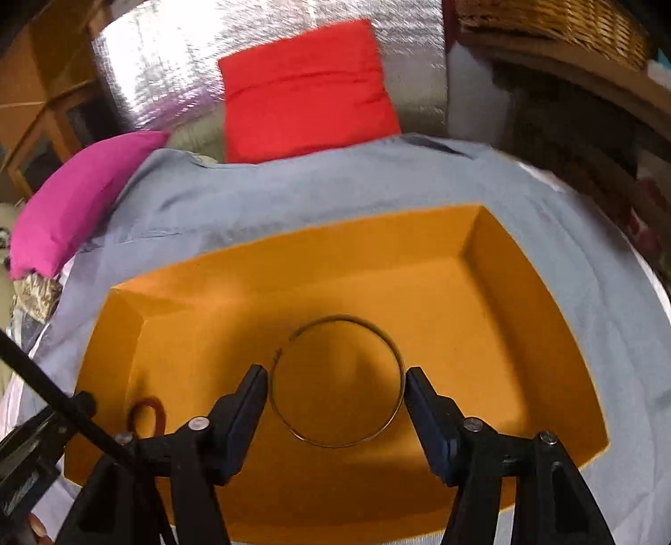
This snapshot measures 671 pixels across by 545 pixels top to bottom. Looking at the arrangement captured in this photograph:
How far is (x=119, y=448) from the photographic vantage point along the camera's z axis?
4.7 centimetres

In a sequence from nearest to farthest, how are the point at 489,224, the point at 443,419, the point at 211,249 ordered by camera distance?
1. the point at 443,419
2. the point at 489,224
3. the point at 211,249

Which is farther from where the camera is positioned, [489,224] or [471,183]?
[471,183]

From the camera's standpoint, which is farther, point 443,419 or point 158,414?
point 158,414

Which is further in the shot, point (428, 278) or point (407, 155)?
point (407, 155)

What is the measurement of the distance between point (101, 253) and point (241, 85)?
500 millimetres

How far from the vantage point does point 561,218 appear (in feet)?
0.82

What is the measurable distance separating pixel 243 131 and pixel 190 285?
0.46 m

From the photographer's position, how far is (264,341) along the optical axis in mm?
214

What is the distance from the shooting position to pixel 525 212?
0.27 m

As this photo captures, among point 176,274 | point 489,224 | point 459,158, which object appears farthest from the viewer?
point 459,158

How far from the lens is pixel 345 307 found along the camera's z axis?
0.730ft

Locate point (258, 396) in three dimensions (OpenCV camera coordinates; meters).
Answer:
(-0.029, 0.046, 0.092)

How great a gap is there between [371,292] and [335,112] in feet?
1.51

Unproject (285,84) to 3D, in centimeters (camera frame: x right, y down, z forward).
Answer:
(-11.2, -43.9, 51.9)

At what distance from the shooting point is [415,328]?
199 millimetres

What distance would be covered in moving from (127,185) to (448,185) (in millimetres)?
541

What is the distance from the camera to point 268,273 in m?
0.23

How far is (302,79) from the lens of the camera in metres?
0.51

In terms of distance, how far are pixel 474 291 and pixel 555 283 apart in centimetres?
9.1

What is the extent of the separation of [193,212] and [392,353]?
35.9cm

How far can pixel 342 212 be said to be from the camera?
0.32m

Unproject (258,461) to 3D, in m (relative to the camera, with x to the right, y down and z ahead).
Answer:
(-0.051, 0.124, 0.144)
